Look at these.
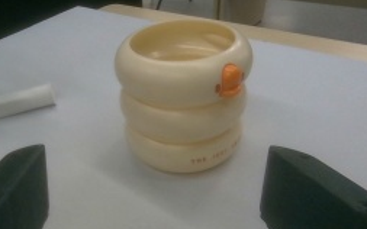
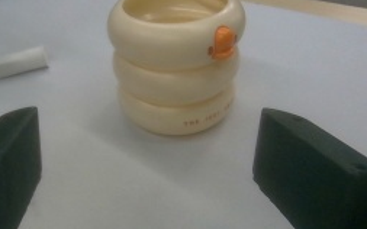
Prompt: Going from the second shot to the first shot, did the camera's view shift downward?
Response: no

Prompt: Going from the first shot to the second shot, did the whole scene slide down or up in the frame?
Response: up

